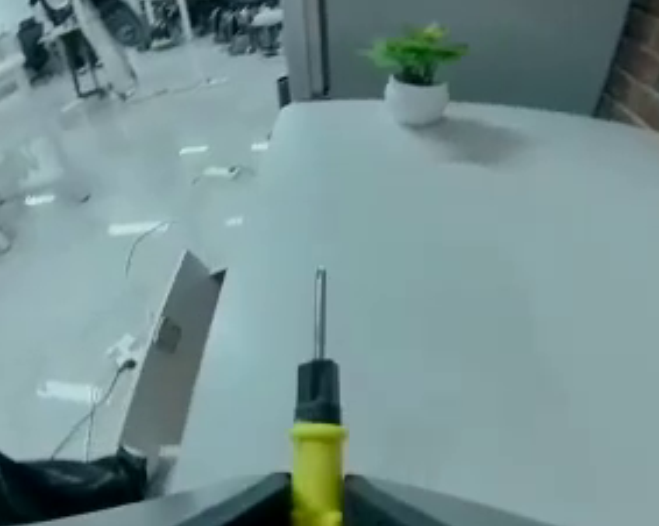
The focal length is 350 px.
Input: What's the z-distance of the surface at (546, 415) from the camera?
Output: 14.7 cm.
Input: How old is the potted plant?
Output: The photo can't show how old the plant is, so I can't tell.
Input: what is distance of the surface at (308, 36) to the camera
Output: 47.6 cm.
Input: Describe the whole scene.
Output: A gripper holds a screwdriver with a yellow and black handle, pointing out over a pale tabletop. A green plant in a white pot sits at the far end, in front of a grey panel, with some brick at the right edge. To the left is a shiny floor with cables on it and cluttered equipment in the background.
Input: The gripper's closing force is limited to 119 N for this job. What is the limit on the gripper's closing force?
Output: The closing force is limited to 119 N.
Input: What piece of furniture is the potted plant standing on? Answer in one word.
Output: Table
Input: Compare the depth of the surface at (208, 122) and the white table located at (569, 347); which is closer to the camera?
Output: The white table located at (569, 347).
